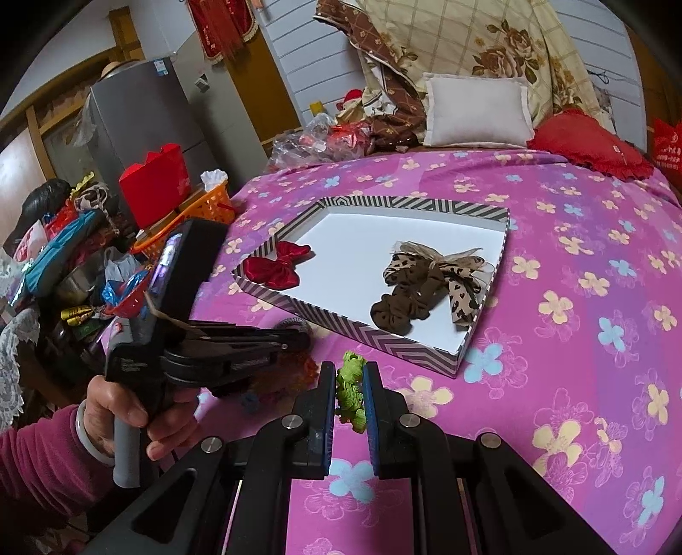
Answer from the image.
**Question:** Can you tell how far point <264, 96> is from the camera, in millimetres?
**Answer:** 1089mm

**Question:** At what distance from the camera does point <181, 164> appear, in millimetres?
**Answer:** 545mm

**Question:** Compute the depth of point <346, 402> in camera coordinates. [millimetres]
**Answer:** 113mm

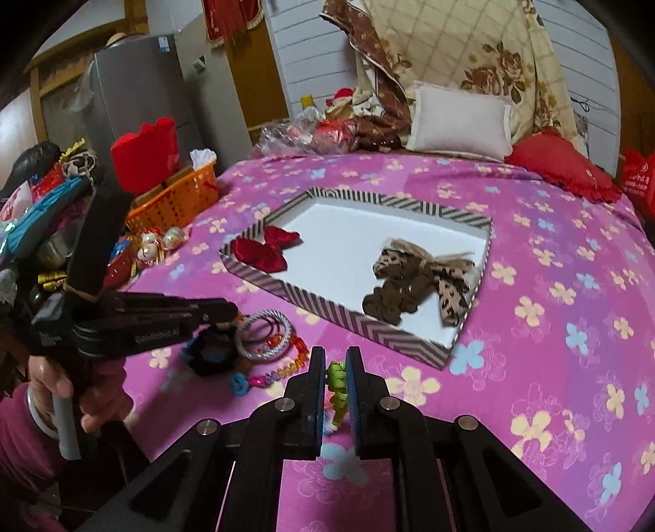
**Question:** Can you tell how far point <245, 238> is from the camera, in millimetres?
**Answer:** 343mm

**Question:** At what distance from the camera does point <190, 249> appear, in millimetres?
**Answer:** 462mm

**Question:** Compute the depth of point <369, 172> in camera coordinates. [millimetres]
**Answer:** 581mm

